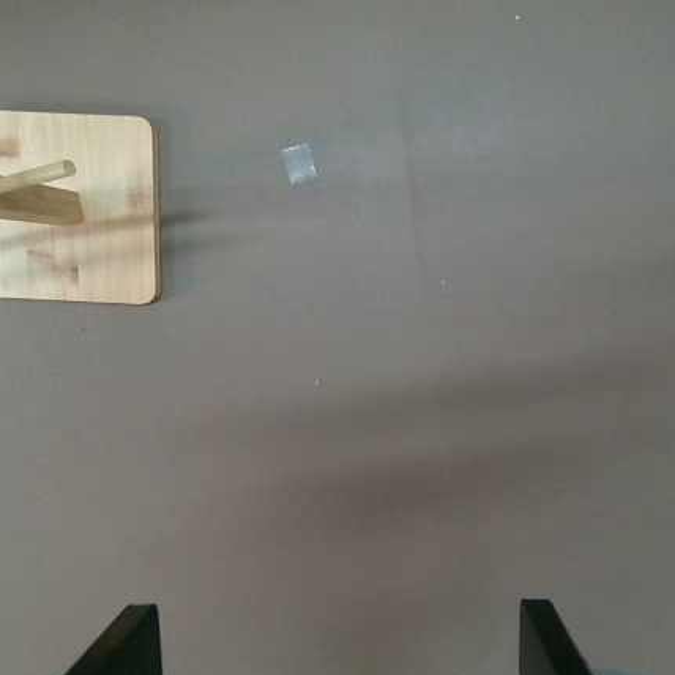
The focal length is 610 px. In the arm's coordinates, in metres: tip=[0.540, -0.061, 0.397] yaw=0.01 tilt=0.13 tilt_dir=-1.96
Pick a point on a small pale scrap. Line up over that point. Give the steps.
Small pale scrap: pixel (298, 158)
Where the gripper would land: (392, 362)
Offset right in the picture ≈ -0.078 m
Offset up in the picture ≈ 0.179 m
Picture right, in the arm's axes = (cos(yaw), sin(yaw)) = (cos(0.01), sin(0.01)) = (1.000, 0.010)
Picture up, in the arm's axes = (-sin(yaw), cos(yaw)) = (-0.010, 1.000)
Move = offset right × picture right + offset up × picture up = -0.078 × (1.000, 0.010) + 0.179 × (-0.010, 1.000) = (-0.080, 0.178) m
Goal = tip + move = (0.540, -0.061) + (-0.080, 0.178) = (0.460, 0.117) m
Length of the move = √((-0.080)² + 0.178²) = 0.195 m
Lined up already (within 0.02 m)? 0.195 ≥ 0.02, so no
